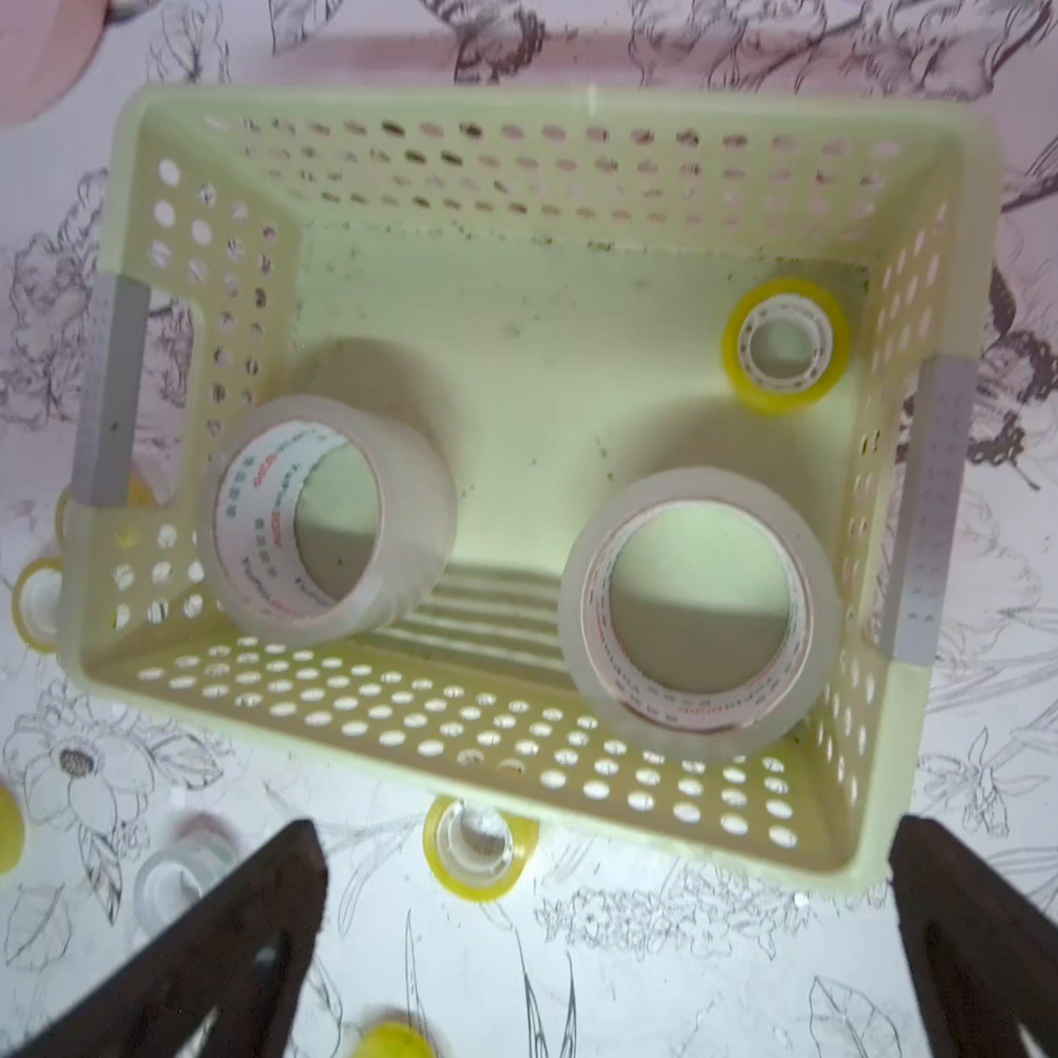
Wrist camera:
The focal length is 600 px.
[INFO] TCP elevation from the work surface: 0.17 meters
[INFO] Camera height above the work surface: 0.26 meters
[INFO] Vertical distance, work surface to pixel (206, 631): 0.03 meters
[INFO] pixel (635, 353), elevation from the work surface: 0.00 meters
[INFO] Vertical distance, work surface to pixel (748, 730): 0.05 meters
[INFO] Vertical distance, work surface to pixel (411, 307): 0.00 meters
